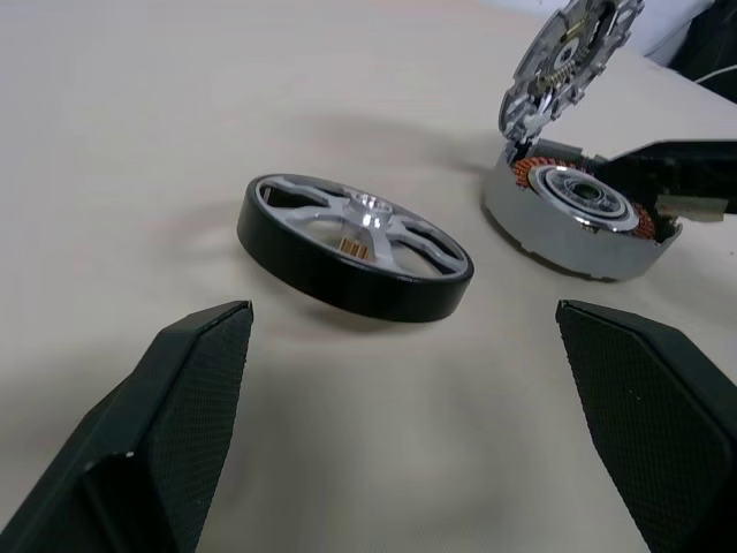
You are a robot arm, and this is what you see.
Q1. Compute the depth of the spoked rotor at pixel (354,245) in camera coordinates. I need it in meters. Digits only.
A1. 0.146

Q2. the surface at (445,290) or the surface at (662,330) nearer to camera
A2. surface at (662,330)

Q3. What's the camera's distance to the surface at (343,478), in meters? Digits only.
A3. 0.112

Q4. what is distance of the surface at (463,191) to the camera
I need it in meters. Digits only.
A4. 0.260

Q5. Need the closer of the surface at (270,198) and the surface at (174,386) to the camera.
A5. surface at (174,386)

